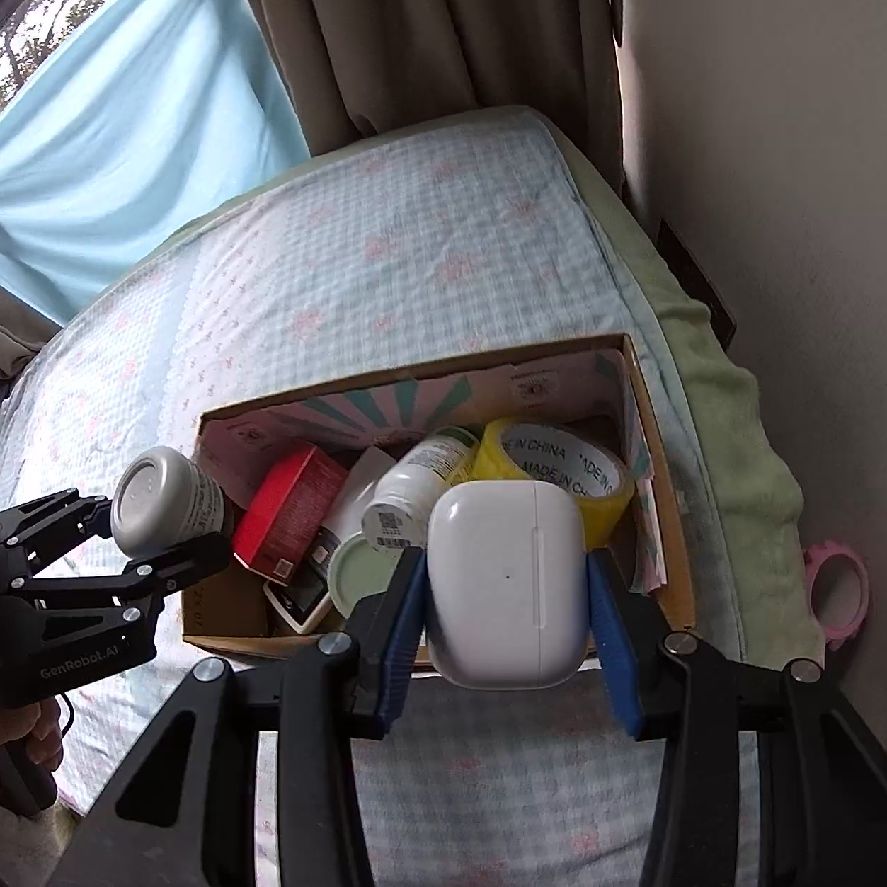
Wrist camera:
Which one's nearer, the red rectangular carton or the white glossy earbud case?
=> The white glossy earbud case
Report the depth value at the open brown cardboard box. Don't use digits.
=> Eight inches
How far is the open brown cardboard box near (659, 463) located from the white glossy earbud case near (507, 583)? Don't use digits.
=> Five inches
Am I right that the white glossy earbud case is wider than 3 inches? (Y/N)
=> N
